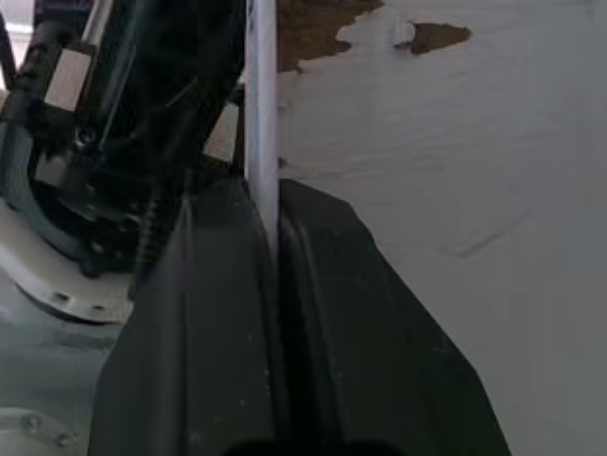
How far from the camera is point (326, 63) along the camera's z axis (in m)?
0.12

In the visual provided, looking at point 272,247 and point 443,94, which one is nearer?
point 272,247

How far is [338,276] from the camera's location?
7.5 centimetres

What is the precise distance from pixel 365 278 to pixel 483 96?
66mm

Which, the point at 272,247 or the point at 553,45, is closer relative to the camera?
the point at 272,247

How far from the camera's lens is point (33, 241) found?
0.20 meters

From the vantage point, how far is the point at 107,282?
21.3 cm

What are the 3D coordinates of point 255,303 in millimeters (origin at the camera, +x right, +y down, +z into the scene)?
(-5, 7, 71)

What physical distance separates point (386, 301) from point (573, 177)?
0.07 meters

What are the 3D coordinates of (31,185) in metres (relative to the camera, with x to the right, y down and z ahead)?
(-0.064, -0.010, 0.174)

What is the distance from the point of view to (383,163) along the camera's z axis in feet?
0.41

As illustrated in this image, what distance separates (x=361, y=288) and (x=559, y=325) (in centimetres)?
6.7

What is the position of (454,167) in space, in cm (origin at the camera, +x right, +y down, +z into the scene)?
(2.4, -1.0, 12.8)

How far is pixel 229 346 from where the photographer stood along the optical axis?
6.7 centimetres

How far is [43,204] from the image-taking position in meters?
0.18

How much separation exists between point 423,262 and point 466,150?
0.02 metres

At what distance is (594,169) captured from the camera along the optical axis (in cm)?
13.4

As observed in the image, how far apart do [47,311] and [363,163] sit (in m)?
0.14

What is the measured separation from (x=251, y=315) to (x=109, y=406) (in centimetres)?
1.5

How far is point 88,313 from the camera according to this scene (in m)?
0.22
